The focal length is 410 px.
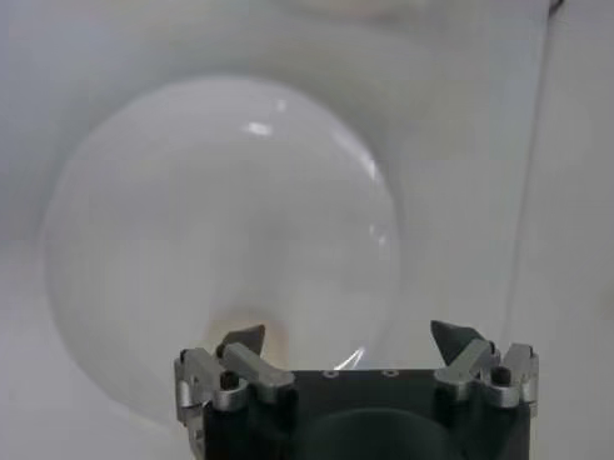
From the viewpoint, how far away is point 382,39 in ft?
1.41

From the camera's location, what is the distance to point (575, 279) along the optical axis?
17.53 inches

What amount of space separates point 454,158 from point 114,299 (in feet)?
1.24

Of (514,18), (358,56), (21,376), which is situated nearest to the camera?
(21,376)

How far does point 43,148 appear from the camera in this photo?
338 mm

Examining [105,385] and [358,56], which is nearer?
[105,385]

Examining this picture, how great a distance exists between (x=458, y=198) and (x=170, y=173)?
12.30 inches

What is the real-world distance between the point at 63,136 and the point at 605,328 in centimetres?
55.3

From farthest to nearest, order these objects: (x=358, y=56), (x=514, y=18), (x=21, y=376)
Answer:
(x=514, y=18), (x=358, y=56), (x=21, y=376)

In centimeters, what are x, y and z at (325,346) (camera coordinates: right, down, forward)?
(2.0, 12.0, 42.0)

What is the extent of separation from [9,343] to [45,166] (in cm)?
14.2

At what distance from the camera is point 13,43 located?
1.082 feet

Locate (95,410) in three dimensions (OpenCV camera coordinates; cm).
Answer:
(-17.9, 15.3, 35.6)

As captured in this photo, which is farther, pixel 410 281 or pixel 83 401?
pixel 410 281

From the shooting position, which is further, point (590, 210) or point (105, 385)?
point (590, 210)

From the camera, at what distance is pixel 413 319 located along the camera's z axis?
18.01 inches

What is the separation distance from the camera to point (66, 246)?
13.30 inches

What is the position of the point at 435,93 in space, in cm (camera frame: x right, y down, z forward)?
(14.5, -15.3, 45.4)

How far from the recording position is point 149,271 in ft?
1.19

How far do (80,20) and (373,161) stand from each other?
27.7 cm

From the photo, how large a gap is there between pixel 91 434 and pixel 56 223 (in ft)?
0.59

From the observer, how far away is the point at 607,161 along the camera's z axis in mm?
438

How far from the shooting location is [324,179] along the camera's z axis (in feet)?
1.32
